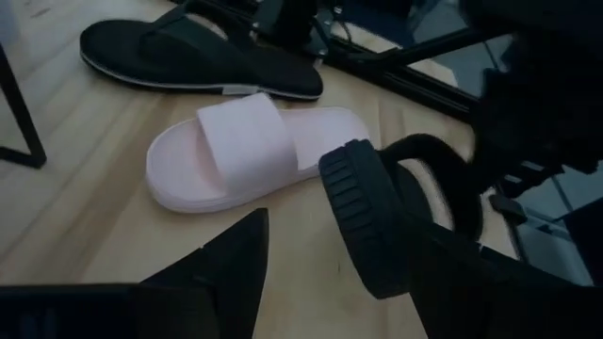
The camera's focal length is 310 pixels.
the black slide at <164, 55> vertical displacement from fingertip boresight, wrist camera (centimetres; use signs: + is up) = 6.3
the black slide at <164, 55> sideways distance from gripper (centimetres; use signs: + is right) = -16.5
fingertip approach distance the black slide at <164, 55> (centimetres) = 26.1
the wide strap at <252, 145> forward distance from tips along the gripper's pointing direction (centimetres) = 16.9
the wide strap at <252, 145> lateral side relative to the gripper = left
